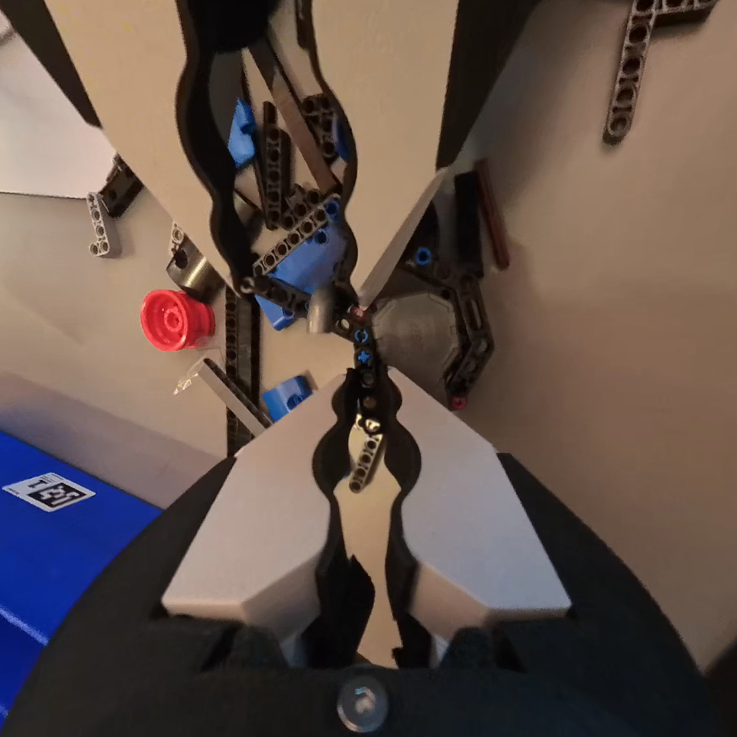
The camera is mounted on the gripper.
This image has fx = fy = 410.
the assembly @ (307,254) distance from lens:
19.2 centimetres.
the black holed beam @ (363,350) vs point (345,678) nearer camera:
Point (345,678).
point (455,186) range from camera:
16.8 centimetres.
